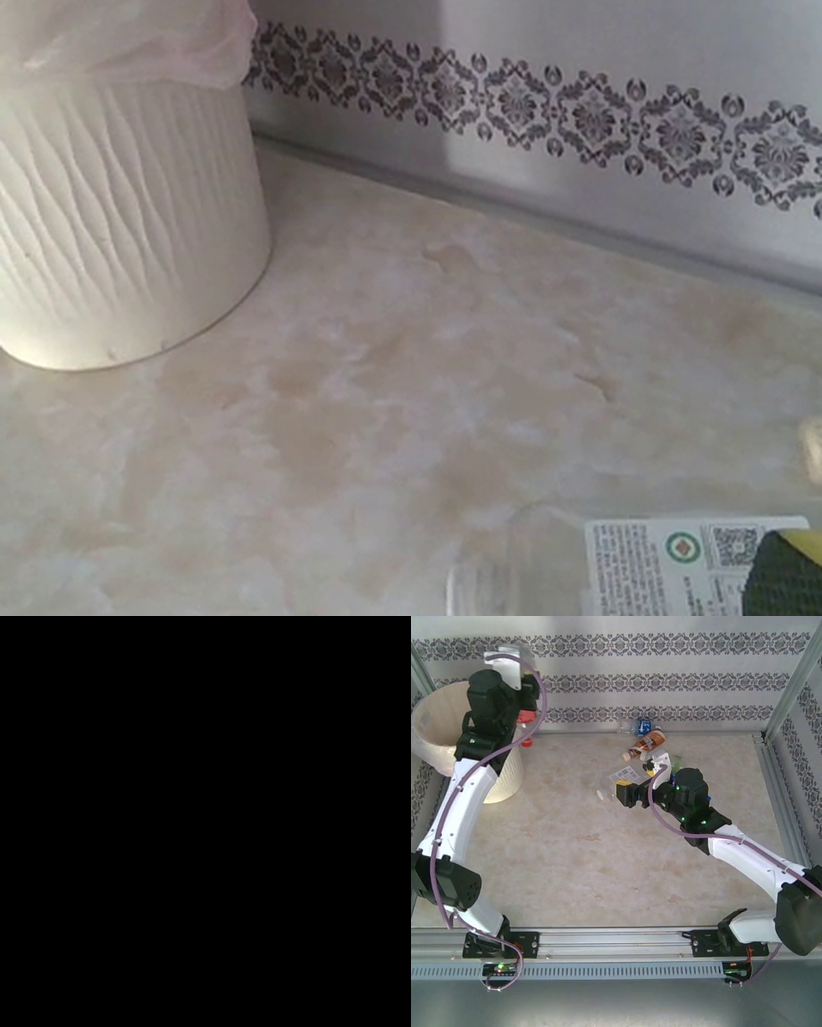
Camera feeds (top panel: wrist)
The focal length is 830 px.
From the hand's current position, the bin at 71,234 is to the left.
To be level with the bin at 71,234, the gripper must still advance thirty-seven centimetres.
